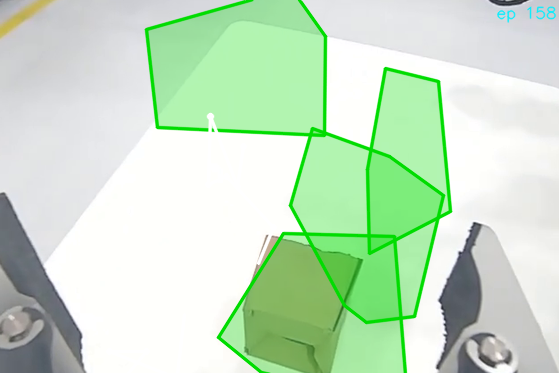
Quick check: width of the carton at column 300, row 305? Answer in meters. I'd estimate 0.075 meters.
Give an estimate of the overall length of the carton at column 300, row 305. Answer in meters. It measures roughly 0.111 meters.
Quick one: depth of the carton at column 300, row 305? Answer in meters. About 0.329 meters from the camera.
